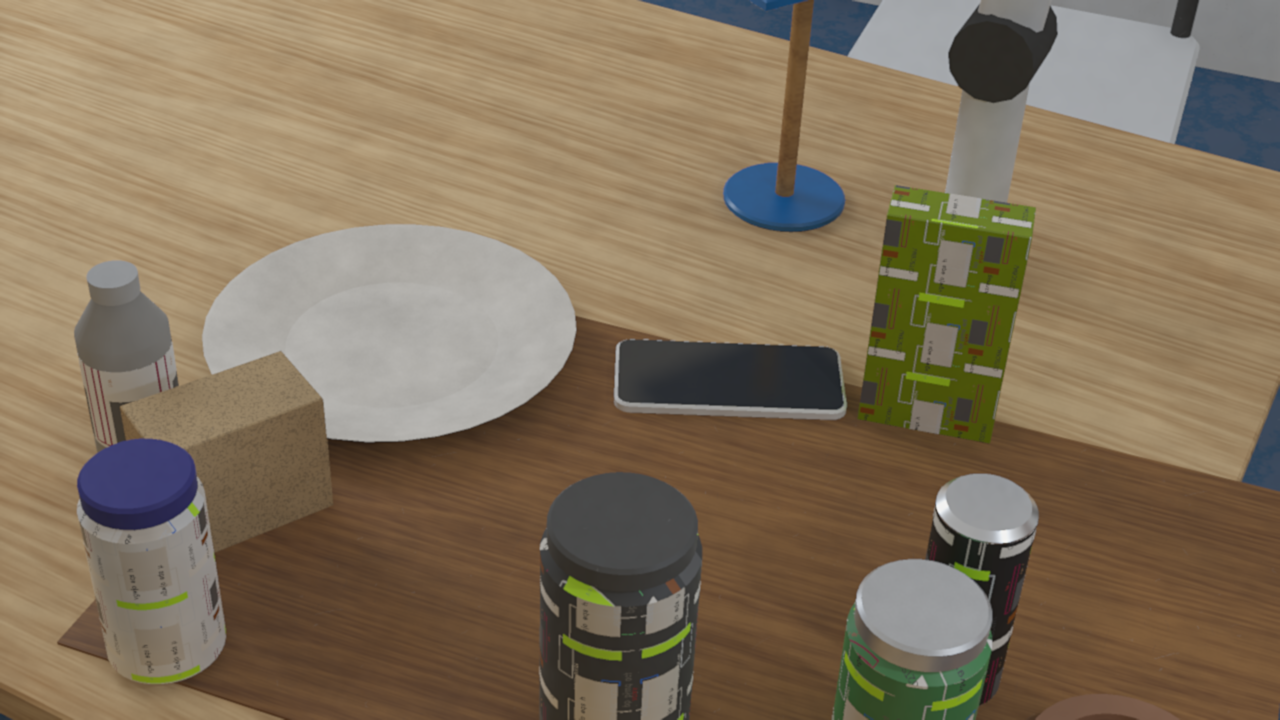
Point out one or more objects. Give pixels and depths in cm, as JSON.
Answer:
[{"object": "phone", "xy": [729, 379], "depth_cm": 118.2}, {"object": "box", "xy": [246, 444], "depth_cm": 100.9}]

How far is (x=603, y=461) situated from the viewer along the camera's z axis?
1121 mm

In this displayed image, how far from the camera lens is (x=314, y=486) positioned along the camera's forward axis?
41.68 inches

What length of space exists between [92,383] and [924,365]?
0.527 metres

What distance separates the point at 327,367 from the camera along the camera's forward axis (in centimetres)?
118.3

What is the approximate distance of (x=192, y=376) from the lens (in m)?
1.180

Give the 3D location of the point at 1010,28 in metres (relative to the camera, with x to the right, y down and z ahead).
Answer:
(0.251, -0.224, 1.168)

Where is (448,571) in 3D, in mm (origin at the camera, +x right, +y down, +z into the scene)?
(-115, 127, 1034)

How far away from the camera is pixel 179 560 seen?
0.904 metres

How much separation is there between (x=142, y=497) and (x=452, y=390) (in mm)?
316

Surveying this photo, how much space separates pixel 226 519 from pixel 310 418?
7.9 cm

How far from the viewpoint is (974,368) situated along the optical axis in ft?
3.665

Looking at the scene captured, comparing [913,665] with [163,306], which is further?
[163,306]

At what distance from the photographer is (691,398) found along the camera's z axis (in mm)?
1164

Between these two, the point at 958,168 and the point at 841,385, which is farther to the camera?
the point at 958,168

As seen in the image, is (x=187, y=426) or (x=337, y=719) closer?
(x=337, y=719)

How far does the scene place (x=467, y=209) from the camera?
136.4cm

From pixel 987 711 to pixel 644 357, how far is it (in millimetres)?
363
